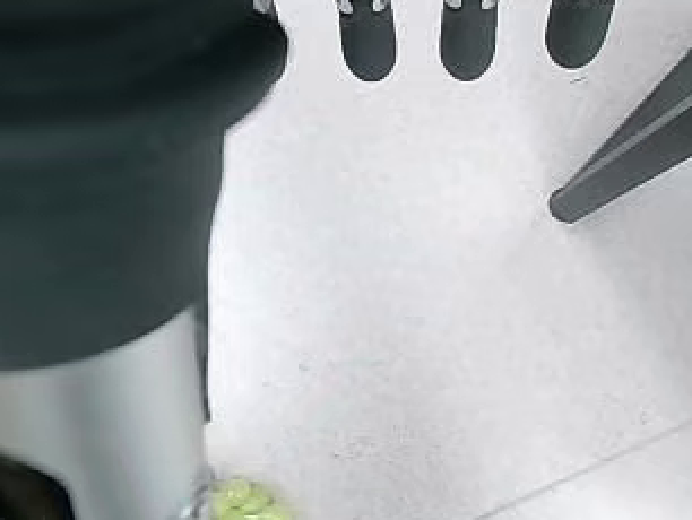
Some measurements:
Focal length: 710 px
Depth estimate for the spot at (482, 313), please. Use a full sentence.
Relative to the camera, the spot at (482, 313) sits at a depth of 25.5 inches.

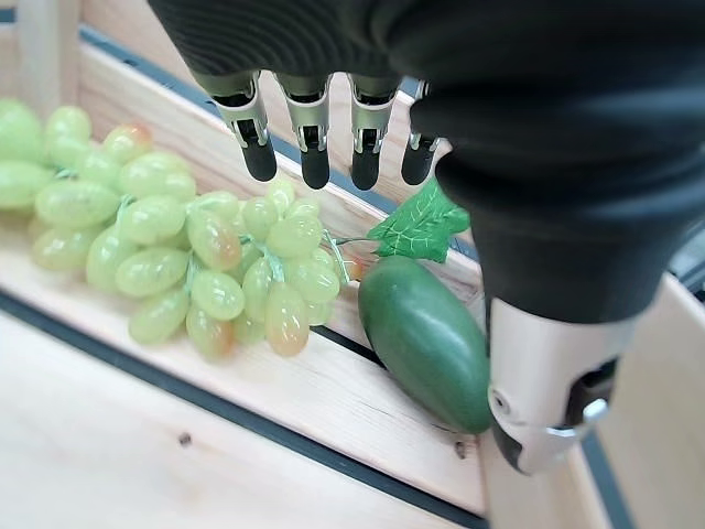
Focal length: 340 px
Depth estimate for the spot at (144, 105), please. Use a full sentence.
Relative to the camera, the spot at (144, 105) sits at a depth of 9.5 inches.

